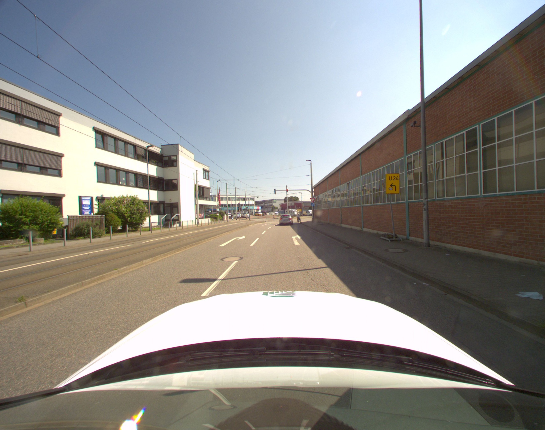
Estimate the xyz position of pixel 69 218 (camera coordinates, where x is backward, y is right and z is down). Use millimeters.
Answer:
(-14887, -15062, 359)

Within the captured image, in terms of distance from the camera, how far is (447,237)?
691cm

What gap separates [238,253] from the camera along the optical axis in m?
8.11

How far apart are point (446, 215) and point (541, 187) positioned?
2595 millimetres

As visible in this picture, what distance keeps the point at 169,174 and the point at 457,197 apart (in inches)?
1258

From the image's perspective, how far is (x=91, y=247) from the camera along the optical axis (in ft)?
34.0

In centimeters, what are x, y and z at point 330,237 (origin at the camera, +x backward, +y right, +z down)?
(-1256, 332, 148)

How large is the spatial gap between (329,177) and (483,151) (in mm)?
16085

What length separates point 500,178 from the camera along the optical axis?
5.39m

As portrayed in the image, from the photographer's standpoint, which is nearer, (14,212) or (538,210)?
(538,210)

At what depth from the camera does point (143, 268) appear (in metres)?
6.19

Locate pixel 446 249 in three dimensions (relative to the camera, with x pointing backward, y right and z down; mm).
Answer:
(-6669, 5576, 1151)

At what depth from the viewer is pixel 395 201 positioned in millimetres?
9720

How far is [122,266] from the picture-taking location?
5968 millimetres

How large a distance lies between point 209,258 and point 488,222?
330 inches

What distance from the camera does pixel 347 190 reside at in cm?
1686

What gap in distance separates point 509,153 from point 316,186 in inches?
1039

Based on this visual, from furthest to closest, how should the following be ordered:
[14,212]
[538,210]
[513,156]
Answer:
[14,212], [513,156], [538,210]

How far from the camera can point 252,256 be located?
755 cm

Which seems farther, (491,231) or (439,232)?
(439,232)

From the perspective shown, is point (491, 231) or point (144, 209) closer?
point (491, 231)

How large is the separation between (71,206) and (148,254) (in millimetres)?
17048

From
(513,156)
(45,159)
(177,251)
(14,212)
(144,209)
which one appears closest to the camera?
(513,156)
